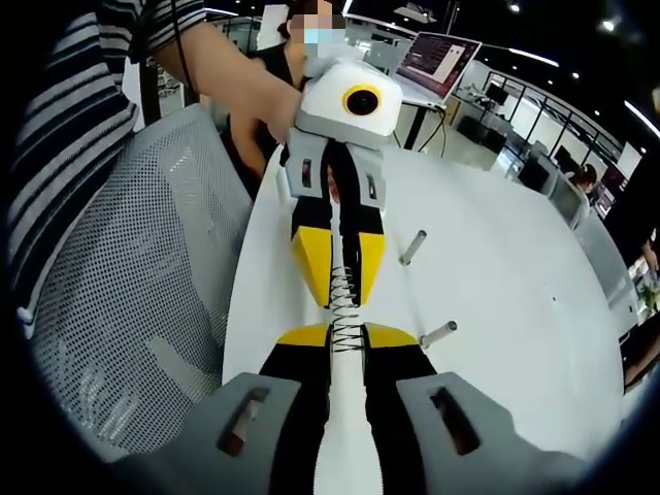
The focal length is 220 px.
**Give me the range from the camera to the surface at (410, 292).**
26 cm.

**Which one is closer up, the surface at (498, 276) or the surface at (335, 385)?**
The surface at (335, 385).

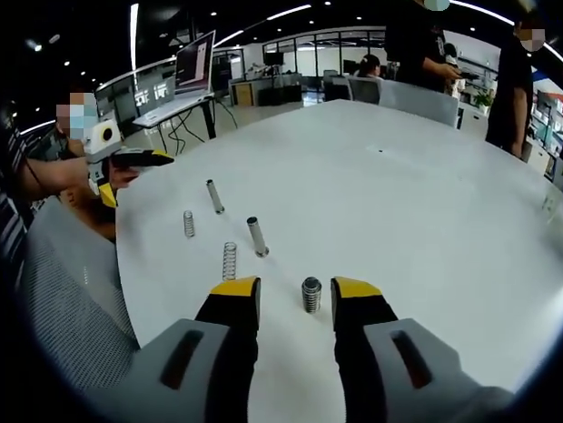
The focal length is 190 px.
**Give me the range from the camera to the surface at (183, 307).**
18 cm.

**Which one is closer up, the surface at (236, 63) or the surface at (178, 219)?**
The surface at (178, 219).

